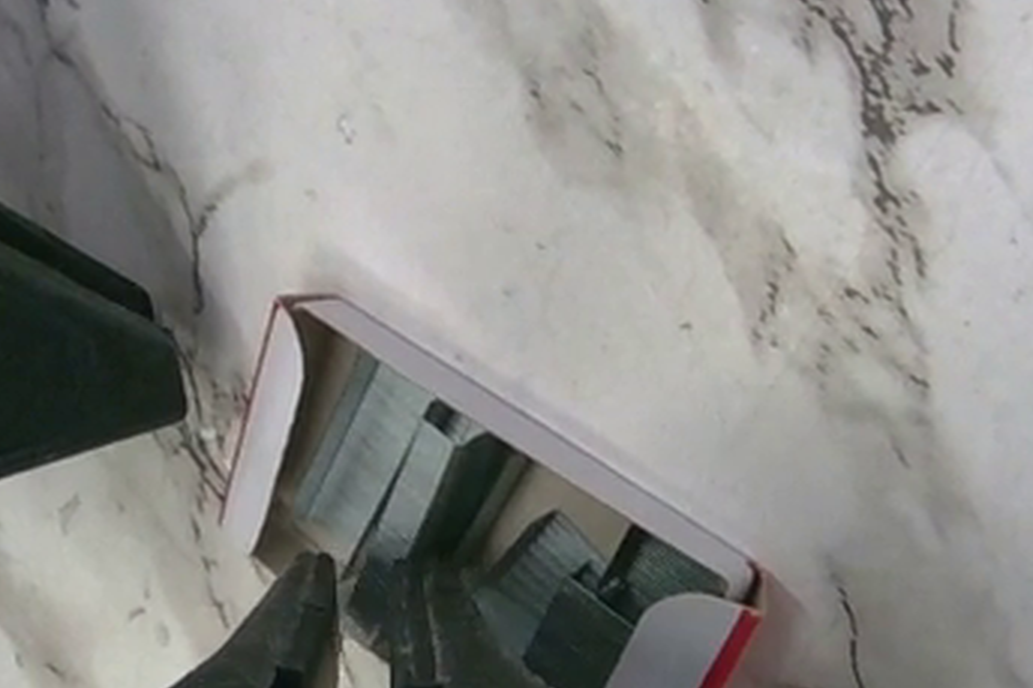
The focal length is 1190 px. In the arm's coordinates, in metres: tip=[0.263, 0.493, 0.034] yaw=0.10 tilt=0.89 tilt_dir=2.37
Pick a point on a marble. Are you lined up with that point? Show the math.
Marble: pixel (839, 91)
Going straight down, the gripper lands at: (438, 542)
Gap right in the picture ≈ 0.050 m
Gap up in the picture ≈ 0.058 m
Picture right, in the arm's axes = (cos(yaw), sin(yaw)) = (cos(0.10), sin(0.10)) = (0.995, 0.100)
Picture up, in the arm's axes = (-sin(yaw), cos(yaw)) = (-0.100, 0.995)
Move = gap right × picture right + gap up × picture up = 0.050 × (0.995, 0.100) + 0.058 × (-0.100, 0.995) = (0.044, 0.063) m
Target = tip + move = (0.263, 0.493) + (0.044, 0.063) = (0.307, 0.556) m
Length of the move = √(0.044² + 0.063²) = 0.077 m
Lined up (within 0.02 m)? 0.077 ≥ 0.02, so no
